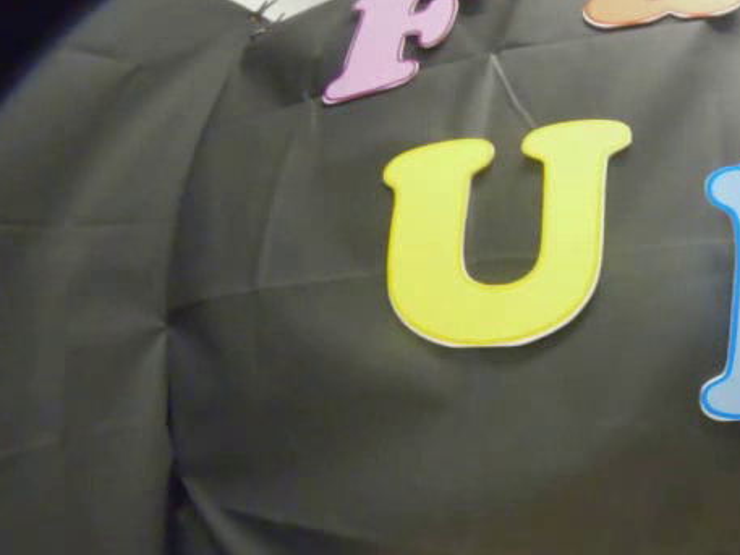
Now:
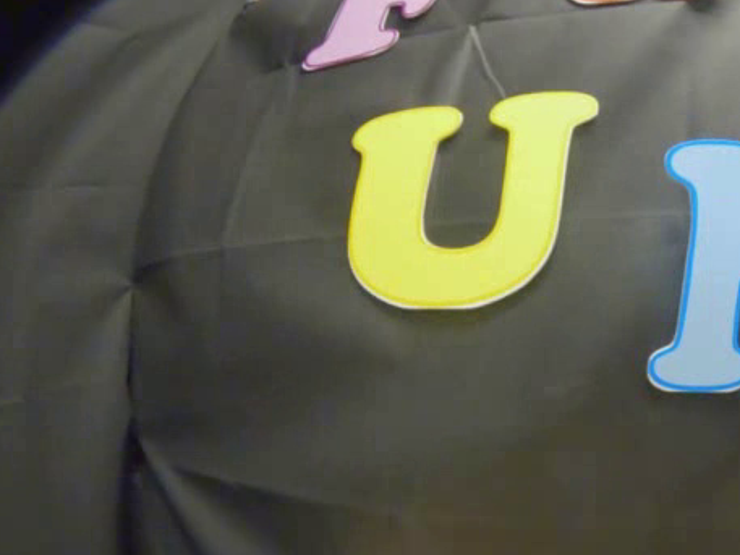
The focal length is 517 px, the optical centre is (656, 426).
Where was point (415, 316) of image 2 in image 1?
[461, 354]
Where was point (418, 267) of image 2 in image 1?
[461, 304]
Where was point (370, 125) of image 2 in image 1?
[399, 160]
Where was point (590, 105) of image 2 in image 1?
[622, 133]
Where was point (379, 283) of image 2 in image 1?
[423, 322]
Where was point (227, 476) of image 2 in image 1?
[274, 516]
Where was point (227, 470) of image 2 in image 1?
[274, 509]
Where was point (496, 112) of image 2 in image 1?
[528, 143]
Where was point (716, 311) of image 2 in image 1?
out of view
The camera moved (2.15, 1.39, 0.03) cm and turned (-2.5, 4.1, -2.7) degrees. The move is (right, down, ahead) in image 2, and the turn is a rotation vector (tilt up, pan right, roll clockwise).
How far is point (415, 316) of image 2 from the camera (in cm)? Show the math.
Same point in image 1: (461, 354)
Lens distortion: too large to triangulate
Depth ≈ 56.9 cm
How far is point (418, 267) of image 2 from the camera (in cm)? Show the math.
Same point in image 1: (461, 304)
Lens distortion: too large to triangulate
Depth ≈ 55.5 cm
